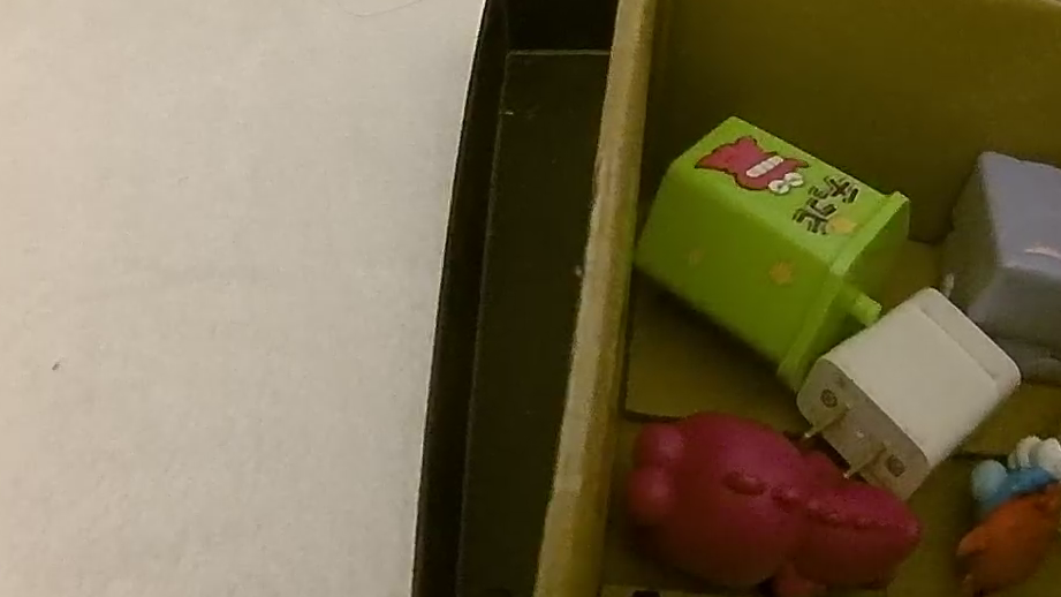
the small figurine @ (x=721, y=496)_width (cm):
3.3
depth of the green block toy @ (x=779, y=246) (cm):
18.5
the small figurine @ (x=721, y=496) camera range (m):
0.177
